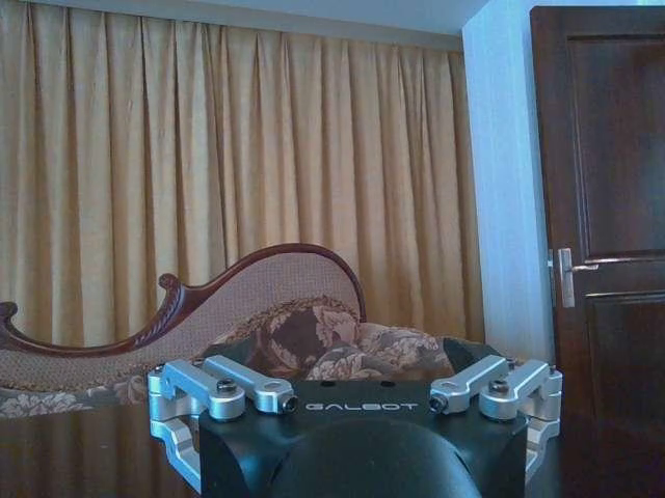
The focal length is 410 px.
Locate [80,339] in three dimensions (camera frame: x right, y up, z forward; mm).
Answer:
(-1218, -432, 1983)

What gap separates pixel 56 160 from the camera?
199.0cm

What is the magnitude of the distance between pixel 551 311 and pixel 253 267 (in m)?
1.254

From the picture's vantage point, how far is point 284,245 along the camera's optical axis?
69.02 inches

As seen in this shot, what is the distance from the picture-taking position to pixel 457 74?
8.742 ft

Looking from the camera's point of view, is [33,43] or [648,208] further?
[33,43]

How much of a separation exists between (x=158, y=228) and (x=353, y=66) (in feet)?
4.926

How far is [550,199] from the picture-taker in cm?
164.0

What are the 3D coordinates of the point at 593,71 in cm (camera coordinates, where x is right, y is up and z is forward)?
(110.8, 75.8, 168.6)

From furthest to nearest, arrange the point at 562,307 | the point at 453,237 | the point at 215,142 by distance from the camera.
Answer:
the point at 453,237
the point at 215,142
the point at 562,307

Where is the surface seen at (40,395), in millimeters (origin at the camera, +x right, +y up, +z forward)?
(-908, -454, 1268)

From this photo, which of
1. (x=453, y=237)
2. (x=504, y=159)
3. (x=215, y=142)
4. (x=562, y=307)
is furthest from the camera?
(x=453, y=237)

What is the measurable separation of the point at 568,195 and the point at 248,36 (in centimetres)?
187.9

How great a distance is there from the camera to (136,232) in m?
2.071

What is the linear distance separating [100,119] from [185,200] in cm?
58.4

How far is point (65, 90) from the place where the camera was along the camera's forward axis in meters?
2.022

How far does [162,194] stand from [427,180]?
157.5 centimetres

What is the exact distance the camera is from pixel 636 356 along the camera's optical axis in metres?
1.626

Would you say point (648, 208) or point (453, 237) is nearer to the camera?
point (648, 208)

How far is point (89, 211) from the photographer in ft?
6.616

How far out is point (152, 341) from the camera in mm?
1566

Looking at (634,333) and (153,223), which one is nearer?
(634,333)

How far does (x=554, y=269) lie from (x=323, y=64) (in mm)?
1720
